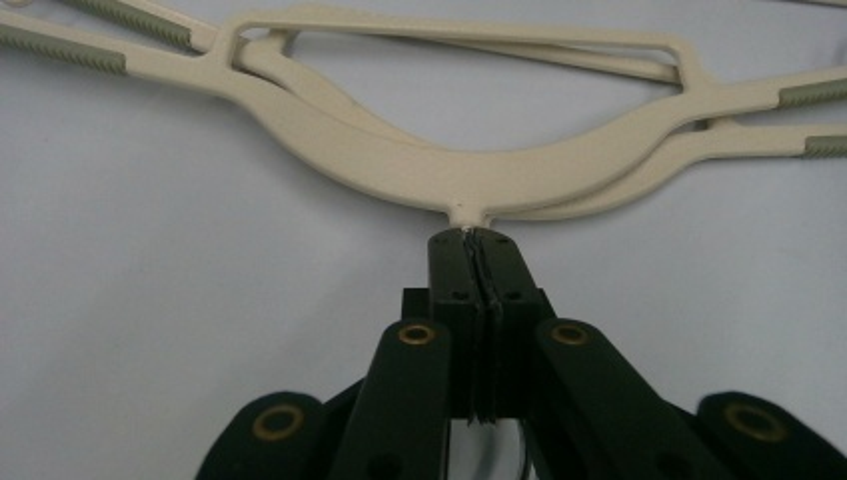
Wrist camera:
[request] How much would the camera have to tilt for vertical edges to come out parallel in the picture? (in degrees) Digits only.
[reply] 68
